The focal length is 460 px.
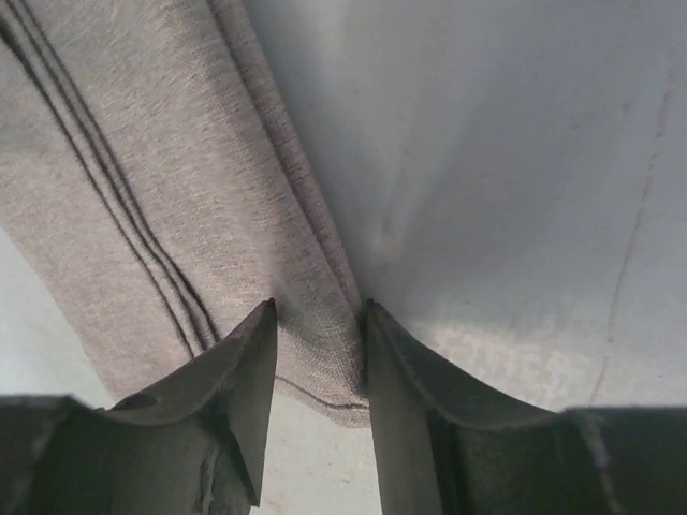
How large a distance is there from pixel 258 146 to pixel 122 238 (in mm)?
80

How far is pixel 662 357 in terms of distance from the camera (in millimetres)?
119

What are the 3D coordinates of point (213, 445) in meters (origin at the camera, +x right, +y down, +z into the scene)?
(-0.018, 0.025, 0.061)

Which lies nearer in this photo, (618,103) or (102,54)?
(618,103)

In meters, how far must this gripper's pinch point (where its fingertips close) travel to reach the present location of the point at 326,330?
0.009

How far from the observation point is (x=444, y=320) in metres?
0.141

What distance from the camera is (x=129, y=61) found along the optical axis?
0.440 ft

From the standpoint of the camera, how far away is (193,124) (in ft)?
0.436

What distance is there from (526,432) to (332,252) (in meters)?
0.101

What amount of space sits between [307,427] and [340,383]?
6.5 centimetres

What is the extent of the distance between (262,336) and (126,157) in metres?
0.085

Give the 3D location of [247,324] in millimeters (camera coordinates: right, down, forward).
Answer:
(-25, 17, 119)

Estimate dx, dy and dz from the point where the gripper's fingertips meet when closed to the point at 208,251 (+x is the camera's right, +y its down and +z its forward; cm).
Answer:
(-3.9, -1.9, 0.9)

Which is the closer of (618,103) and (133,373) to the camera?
(618,103)

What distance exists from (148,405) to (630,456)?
6.3cm

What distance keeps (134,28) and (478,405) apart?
131 millimetres

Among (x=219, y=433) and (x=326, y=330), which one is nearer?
(x=219, y=433)

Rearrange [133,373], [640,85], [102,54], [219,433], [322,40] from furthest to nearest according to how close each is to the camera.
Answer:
[133,373] > [102,54] > [322,40] > [640,85] > [219,433]

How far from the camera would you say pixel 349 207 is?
0.134 meters

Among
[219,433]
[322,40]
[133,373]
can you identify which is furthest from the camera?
[133,373]

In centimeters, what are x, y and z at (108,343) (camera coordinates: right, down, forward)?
(-10.7, 3.9, 20.6)

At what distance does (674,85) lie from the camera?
0.089 m

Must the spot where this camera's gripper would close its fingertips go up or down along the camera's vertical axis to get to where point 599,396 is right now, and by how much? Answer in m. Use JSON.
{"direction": "down", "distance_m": 0.022}

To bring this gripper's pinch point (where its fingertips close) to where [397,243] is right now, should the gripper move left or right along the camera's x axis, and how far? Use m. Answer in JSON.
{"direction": "right", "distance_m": 0.023}

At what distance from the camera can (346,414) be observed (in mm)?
158

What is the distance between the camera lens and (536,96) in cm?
10.0

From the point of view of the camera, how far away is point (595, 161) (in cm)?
10.2
